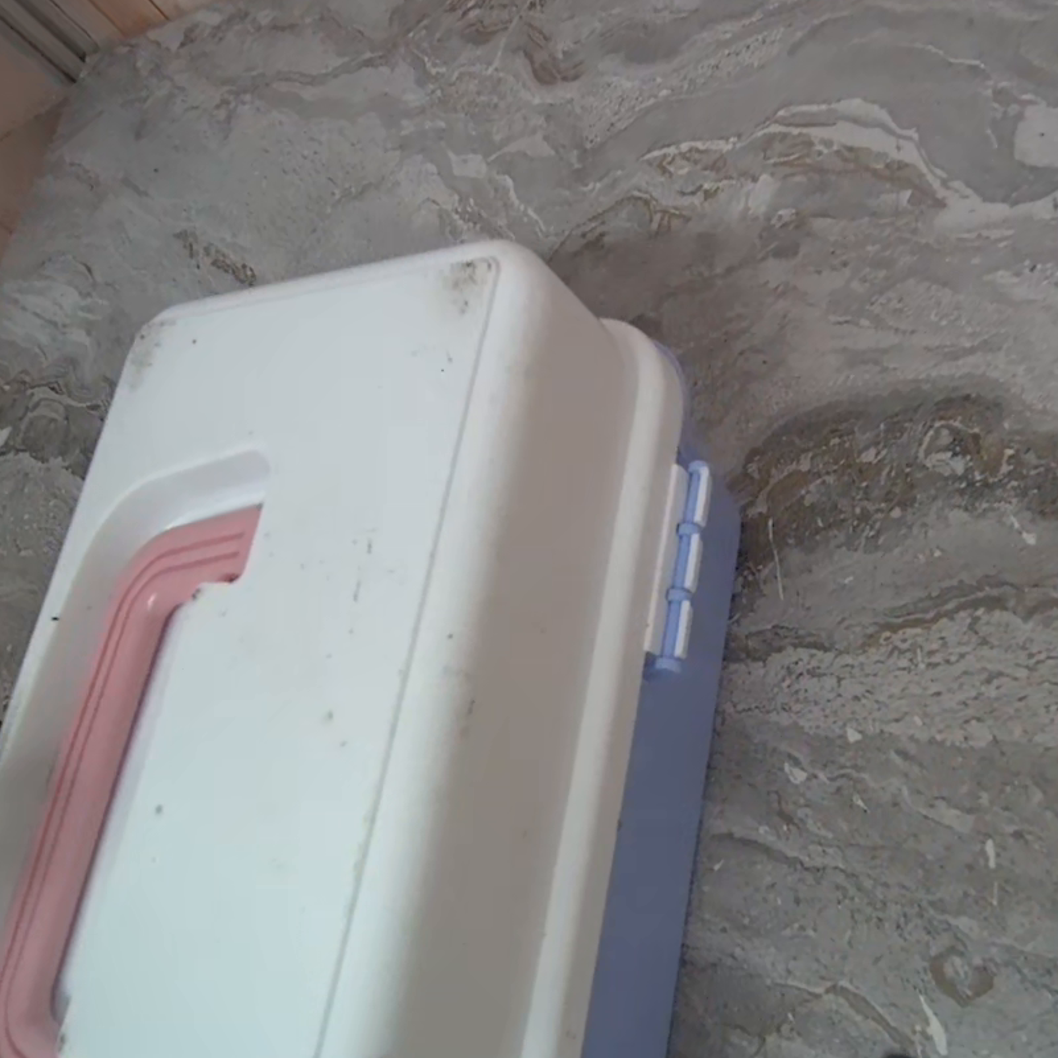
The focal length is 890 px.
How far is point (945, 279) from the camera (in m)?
0.280
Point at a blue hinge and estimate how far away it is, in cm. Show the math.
Position in the image: (666, 663)
Endpoints: (665, 674), (705, 463)
Size in the image = √((705 − 665)² + (674 − 463)²) = 215 px
Real size ≈ 5.0 cm
Depth = focal length × real size / size in the image = 890 × 5.0 / 215 = 20.7 cm
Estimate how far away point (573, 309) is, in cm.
19.5
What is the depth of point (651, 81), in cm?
37.1
